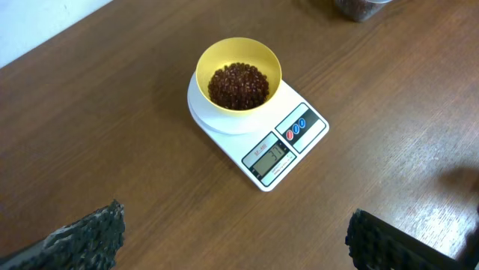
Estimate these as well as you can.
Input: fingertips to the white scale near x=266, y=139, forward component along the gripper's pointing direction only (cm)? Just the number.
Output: 26
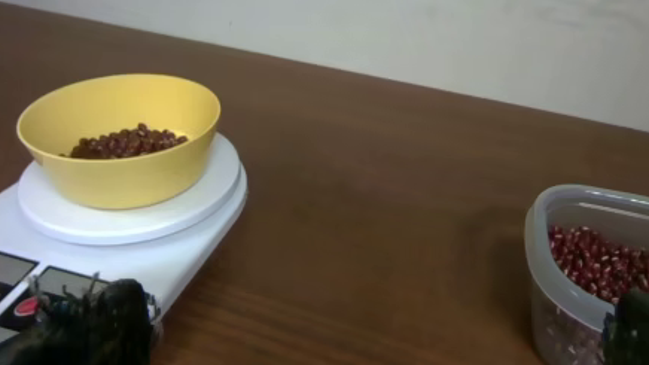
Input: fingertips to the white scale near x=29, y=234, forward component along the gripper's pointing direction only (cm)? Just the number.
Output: 17
